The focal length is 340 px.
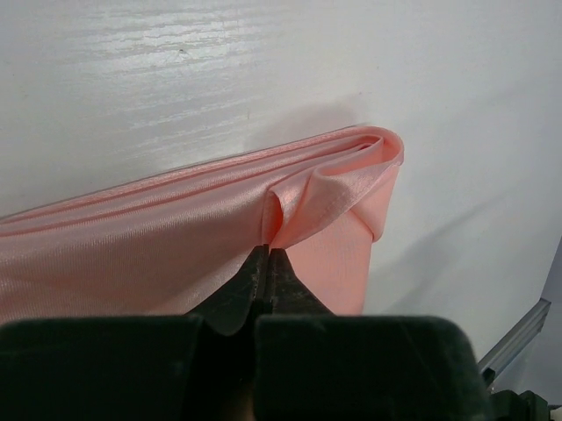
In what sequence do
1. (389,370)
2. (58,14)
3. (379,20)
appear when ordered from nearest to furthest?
(389,370), (58,14), (379,20)

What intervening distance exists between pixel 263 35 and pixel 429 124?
0.433ft

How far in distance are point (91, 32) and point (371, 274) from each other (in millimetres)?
202

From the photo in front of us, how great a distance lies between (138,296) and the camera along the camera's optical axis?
120mm

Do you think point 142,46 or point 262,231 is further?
point 262,231

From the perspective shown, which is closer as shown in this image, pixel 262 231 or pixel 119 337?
pixel 119 337

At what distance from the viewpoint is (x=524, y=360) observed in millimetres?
654

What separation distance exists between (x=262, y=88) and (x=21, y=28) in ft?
0.255

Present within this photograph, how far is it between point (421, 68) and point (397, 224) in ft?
0.320

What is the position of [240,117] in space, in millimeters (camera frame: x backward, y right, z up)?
(-137, -17, 39)

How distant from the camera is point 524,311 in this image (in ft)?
1.812

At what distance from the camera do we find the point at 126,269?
0.112 metres

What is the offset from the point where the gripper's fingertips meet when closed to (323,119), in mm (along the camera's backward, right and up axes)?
(-14, 25, 62)

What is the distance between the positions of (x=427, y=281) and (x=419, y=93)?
16.4cm

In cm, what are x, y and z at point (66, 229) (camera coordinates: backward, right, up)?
(-10.0, -6.4, -0.4)

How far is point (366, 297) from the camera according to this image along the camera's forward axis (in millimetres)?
242

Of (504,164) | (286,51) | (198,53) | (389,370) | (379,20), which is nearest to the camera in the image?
(389,370)

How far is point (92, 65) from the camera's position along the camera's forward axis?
0.103m

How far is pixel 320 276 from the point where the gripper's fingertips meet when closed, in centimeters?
5.0

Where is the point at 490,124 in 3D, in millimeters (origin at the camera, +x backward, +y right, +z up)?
(-266, 162, 71)

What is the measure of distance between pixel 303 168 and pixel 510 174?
27.5 cm

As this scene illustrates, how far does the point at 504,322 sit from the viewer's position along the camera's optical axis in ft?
1.629

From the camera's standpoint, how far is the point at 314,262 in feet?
0.591

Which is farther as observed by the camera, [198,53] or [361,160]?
[361,160]

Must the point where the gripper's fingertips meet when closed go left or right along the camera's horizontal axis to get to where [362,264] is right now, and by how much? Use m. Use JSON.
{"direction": "right", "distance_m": 0.054}

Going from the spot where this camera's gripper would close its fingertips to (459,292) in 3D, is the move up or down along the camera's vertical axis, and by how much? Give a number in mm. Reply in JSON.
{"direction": "down", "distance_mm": 62}

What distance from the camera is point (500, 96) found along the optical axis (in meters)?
0.260
